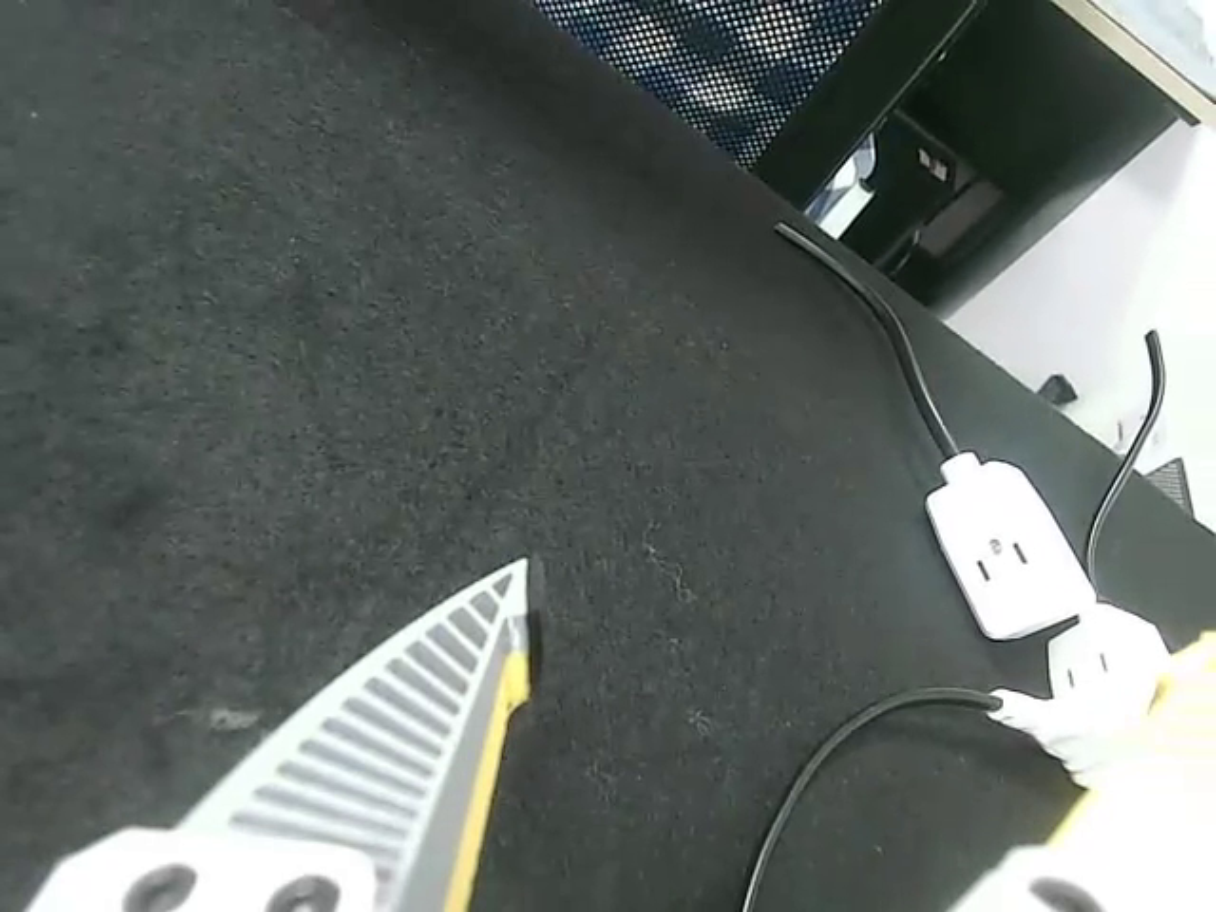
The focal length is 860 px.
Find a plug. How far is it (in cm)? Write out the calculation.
Location: (1019, 574)
Edges: (959, 454), (1045, 626)
Size in pixels = sqrt((1045 - 959)^2 + (626 - 454)^2) = 192 px
Physical size ≈ 5.7 cm
Distance = focal length * physical size / size in pixels = 860 * 5.7 / 192 = 25.5 cm
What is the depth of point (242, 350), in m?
0.194
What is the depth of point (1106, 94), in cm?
110.3
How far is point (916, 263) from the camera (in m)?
1.469
